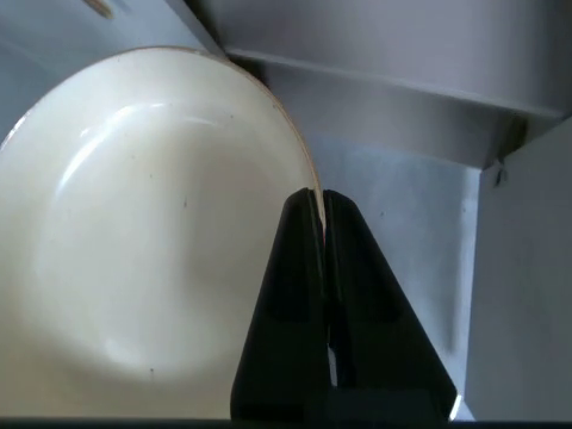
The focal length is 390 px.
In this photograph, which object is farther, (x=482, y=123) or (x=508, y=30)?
(x=482, y=123)

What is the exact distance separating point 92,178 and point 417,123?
0.639 metres

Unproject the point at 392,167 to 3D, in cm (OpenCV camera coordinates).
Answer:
(22.1, -9.7, 80.0)

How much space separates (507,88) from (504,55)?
1.44 inches

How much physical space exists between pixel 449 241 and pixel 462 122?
0.234m

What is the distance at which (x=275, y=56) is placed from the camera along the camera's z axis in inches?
18.46

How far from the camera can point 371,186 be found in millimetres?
814

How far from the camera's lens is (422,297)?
80.0 cm

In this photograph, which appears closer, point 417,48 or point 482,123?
point 417,48

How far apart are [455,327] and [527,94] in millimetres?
530

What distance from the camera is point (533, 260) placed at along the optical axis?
42.7 cm

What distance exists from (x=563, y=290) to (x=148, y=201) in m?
0.366

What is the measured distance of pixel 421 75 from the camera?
43.1cm

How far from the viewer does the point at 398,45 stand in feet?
1.436

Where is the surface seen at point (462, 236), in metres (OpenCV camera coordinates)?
(0.348, 0.043, 0.758)

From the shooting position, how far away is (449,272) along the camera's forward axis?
0.780 metres

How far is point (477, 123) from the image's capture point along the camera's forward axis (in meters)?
0.678

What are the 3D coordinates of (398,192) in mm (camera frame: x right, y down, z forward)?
(232, -45, 795)

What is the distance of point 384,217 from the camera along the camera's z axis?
2.642 feet

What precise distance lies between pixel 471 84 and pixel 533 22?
0.292 feet
